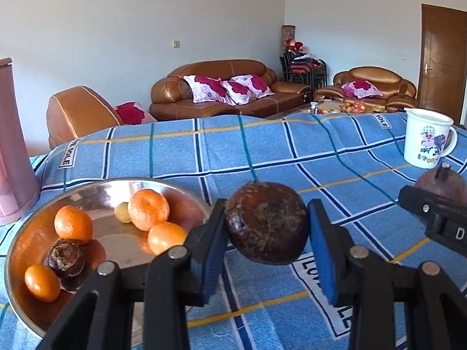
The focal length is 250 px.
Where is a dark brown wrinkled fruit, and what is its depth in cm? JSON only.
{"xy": [266, 222], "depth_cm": 10.1}
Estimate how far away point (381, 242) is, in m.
0.229
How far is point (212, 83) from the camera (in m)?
2.495
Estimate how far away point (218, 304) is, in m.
0.162
